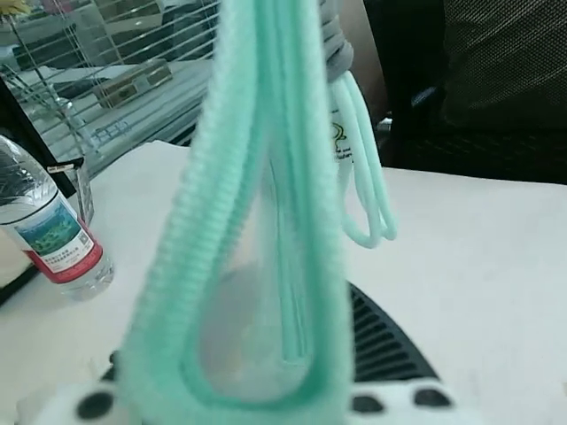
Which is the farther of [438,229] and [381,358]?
[438,229]

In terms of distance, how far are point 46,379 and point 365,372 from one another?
1.200 ft

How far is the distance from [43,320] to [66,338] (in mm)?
45

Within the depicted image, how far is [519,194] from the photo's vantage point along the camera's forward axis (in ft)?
1.325

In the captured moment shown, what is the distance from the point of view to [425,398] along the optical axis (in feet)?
0.257

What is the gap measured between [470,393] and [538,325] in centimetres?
7.8

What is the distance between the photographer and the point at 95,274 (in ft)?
1.350

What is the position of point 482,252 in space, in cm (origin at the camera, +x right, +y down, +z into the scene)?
(17.1, 3.6, 36.0)

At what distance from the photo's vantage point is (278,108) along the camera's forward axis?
3.97 inches

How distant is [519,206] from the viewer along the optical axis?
0.392 m

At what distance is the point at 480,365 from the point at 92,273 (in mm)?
362

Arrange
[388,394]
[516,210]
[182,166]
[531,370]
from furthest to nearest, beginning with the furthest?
[182,166], [516,210], [531,370], [388,394]

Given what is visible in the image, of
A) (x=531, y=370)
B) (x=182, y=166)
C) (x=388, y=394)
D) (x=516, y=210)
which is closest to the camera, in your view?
(x=388, y=394)

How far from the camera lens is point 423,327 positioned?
316 millimetres

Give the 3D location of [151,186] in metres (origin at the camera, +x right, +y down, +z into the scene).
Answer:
(-0.199, -0.038, 0.567)

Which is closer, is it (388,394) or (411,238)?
(388,394)

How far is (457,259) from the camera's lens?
1.181 ft

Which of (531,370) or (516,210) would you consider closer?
(531,370)

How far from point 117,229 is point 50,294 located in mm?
104

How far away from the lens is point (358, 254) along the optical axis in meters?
0.387

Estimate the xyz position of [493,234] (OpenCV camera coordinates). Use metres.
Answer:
(0.187, 0.020, 0.373)

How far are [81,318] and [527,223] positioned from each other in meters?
0.439

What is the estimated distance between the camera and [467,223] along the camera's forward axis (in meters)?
0.389
